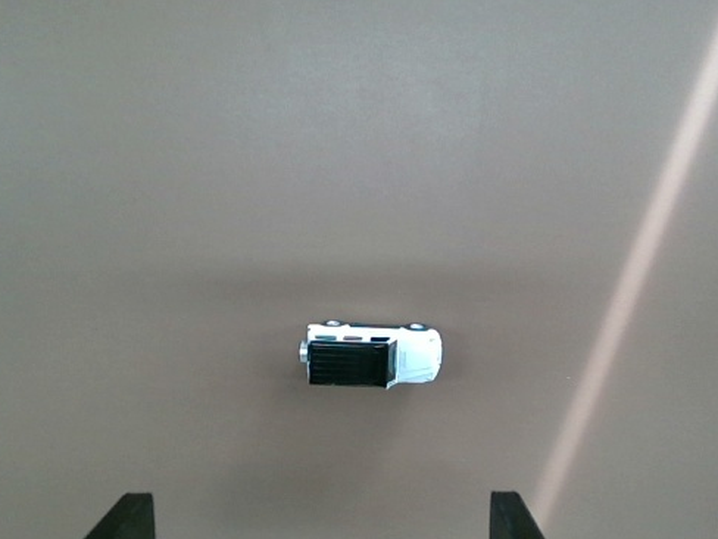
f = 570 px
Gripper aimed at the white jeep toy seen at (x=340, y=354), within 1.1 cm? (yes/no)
No.

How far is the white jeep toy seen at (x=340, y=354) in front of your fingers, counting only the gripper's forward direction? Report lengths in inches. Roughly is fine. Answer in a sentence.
Depth-wise, along the approach, the white jeep toy seen at (x=340, y=354) lies in front of the fingers by 14 in.

